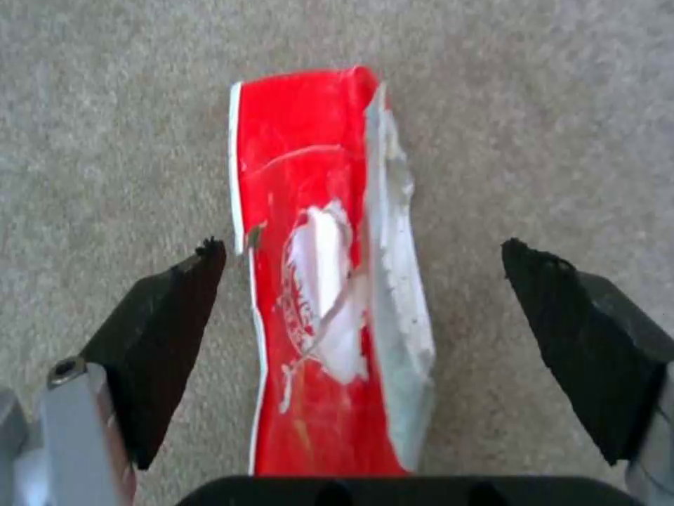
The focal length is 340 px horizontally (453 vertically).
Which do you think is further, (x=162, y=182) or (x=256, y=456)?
(x=162, y=182)

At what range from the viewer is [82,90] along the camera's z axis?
0.636ft

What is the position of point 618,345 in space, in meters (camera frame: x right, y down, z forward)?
(0.064, 0.015, 0.078)

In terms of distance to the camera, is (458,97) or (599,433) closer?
(599,433)

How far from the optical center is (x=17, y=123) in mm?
193

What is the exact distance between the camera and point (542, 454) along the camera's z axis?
0.158 m

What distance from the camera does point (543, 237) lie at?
0.171 meters

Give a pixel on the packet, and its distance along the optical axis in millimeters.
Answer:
[316,281], 133 millimeters

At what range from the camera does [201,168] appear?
18.4cm

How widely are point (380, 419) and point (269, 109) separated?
0.380ft

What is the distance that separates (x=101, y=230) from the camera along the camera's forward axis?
0.182 metres

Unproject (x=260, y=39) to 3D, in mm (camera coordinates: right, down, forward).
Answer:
(-43, -91, 193)

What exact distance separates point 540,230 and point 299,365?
130 mm

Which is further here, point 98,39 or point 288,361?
point 98,39

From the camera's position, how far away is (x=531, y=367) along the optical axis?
163 mm

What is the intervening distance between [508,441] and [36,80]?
0.291 metres

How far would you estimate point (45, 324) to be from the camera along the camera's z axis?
0.176m

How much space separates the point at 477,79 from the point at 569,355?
13.0 cm
